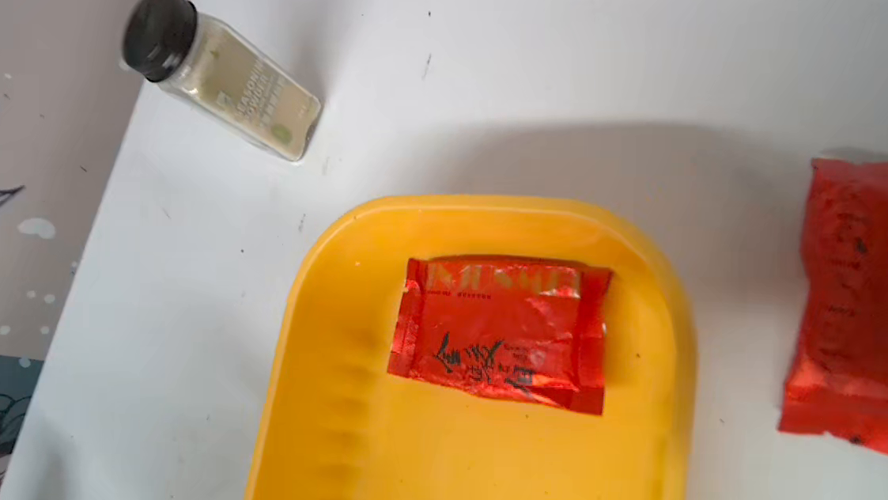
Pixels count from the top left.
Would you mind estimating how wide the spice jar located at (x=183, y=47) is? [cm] 4.1 cm.
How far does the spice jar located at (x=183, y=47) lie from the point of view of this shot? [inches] 10.3 in.
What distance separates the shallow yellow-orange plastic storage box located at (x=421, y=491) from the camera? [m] 0.251 m.
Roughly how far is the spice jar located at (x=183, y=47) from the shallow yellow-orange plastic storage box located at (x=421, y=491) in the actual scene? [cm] 23.2 cm.
